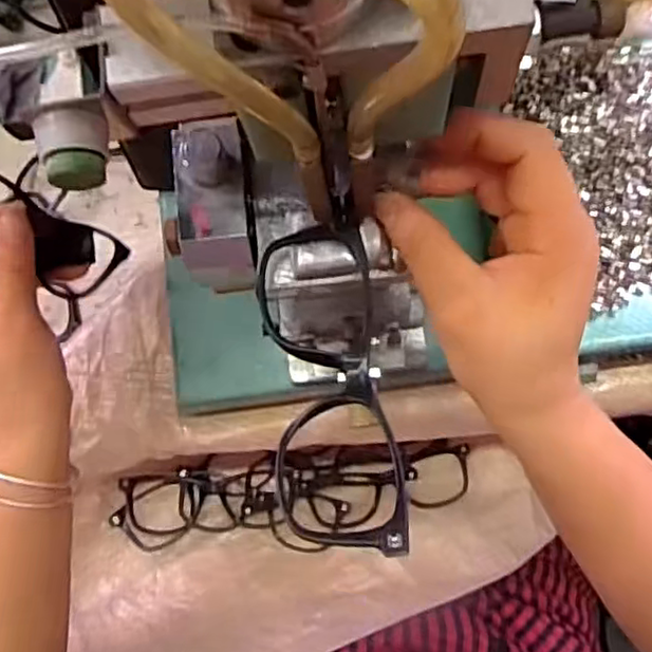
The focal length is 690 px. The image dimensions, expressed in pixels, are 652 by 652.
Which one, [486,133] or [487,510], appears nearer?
[486,133]

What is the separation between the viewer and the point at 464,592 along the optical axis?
0.501 meters

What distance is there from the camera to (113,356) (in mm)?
473

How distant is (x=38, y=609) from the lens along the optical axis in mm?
394

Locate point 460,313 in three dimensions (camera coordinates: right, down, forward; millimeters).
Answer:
(52, -5, 267)

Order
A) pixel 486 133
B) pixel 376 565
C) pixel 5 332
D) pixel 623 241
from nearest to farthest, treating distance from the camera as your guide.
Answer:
pixel 486 133, pixel 5 332, pixel 623 241, pixel 376 565

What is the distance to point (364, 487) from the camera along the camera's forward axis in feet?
1.844

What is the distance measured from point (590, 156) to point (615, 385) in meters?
0.153

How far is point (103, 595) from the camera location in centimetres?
53.6

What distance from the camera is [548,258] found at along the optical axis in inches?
10.34

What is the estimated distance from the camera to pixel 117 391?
18.57 inches

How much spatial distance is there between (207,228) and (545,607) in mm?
407

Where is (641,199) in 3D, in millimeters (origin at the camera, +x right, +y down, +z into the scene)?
(186, -75, 403)

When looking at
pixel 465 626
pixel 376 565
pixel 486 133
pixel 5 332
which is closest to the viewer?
pixel 486 133

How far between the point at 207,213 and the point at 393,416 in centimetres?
22.6

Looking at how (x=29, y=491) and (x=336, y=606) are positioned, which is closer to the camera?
(x=29, y=491)

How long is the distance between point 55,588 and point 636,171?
42.2cm

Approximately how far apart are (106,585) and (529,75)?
18.98 inches

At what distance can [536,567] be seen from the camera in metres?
0.543

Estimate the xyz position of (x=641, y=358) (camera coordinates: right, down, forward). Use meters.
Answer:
(0.212, 0.022, 0.456)

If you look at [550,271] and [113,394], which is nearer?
[550,271]

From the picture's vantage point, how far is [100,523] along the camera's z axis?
550mm

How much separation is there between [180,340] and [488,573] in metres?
0.293
